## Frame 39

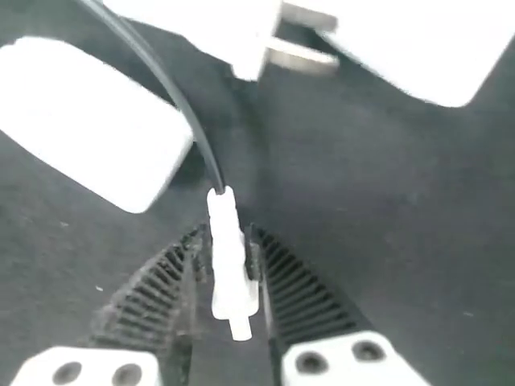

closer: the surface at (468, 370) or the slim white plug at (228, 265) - The slim white plug at (228, 265).
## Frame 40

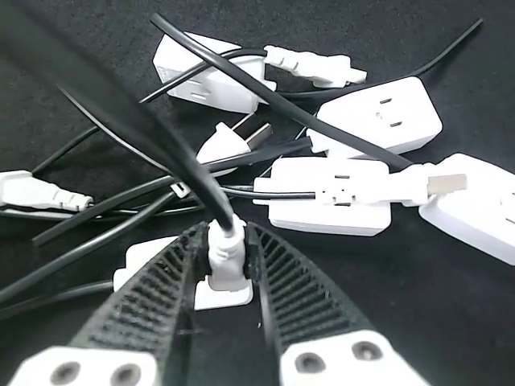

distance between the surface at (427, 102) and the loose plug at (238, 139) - 8.5cm.
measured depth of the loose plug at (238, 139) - 16.6cm.
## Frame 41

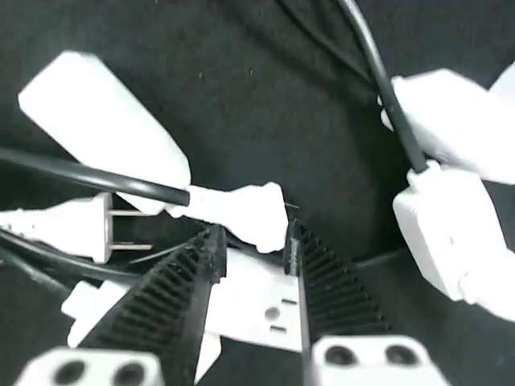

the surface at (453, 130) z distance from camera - 12.9cm.
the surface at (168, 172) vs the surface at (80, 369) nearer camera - The surface at (80, 369).
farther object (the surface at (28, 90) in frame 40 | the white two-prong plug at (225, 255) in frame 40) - The surface at (28, 90) in frame 40.
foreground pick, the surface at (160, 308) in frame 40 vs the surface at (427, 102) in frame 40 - The surface at (160, 308) in frame 40.
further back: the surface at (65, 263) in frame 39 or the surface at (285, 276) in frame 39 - The surface at (65, 263) in frame 39.
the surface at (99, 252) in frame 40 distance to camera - 16.6cm.
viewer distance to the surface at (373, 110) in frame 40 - 16.3cm.
